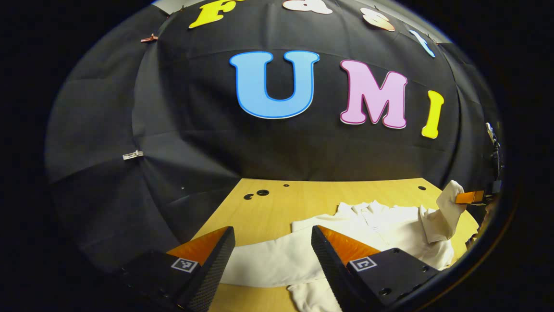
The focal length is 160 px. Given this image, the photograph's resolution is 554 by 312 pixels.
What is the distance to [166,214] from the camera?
0.536 metres

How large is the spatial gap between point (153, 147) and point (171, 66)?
0.441 m

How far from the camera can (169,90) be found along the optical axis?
521 millimetres

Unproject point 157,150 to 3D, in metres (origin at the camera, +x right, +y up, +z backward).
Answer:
(-0.534, 0.032, -0.537)

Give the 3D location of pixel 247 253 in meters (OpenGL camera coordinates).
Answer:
(-0.071, -0.271, -0.304)

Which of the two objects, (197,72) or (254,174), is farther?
(254,174)

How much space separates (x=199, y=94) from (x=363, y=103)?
674mm

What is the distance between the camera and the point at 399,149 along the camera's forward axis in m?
0.578

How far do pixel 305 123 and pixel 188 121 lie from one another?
0.513 m

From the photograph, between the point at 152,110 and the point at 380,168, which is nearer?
the point at 152,110

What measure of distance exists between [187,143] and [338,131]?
2.216ft

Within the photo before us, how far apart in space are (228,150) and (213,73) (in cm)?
39.5

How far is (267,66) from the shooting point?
1.613 feet

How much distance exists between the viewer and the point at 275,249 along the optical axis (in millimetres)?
321

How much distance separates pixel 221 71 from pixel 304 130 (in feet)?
1.436

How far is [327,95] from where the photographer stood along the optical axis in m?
0.528

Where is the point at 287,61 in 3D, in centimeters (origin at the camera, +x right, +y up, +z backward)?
(4.1, 40.7, -48.0)

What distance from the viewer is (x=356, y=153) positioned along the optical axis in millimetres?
624

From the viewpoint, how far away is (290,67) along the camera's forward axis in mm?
490

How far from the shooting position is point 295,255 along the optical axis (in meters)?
0.296
